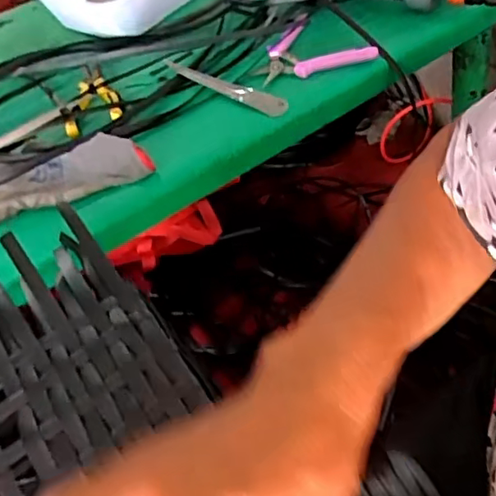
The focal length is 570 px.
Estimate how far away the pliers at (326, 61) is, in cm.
67.9
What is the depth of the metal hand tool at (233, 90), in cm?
65.8
